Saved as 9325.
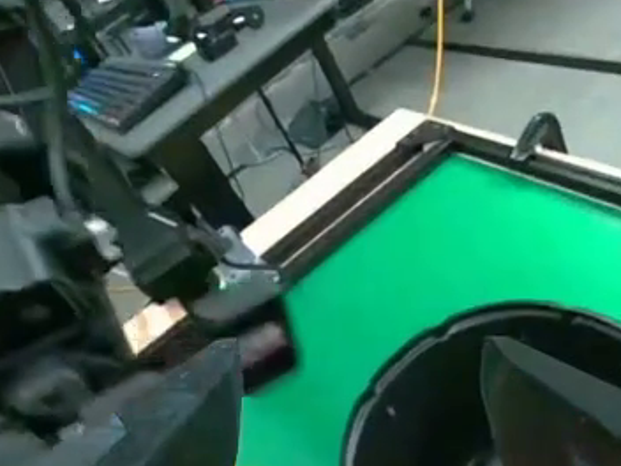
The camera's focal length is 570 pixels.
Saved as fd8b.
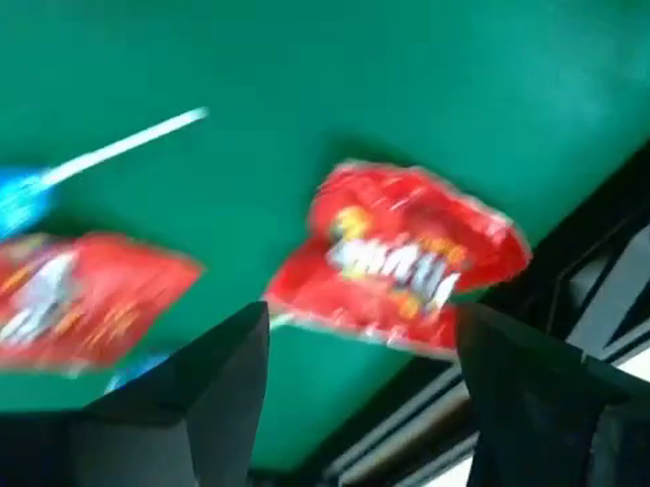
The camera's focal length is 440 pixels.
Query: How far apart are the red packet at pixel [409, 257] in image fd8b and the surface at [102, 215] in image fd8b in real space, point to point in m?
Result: Roughly 0.111 metres in a straight line.
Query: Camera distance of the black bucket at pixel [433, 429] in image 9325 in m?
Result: Maybe 0.380 metres.
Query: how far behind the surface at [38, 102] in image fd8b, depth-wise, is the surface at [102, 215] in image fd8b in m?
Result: Looks like 0.029 metres.
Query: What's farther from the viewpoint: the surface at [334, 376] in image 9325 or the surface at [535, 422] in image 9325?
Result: The farther one is the surface at [334, 376] in image 9325.
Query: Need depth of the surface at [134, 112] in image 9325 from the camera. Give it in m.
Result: Maybe 0.975 metres.
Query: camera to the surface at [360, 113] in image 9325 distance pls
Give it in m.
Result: The camera is 2.905 metres from the surface at [360, 113] in image 9325.
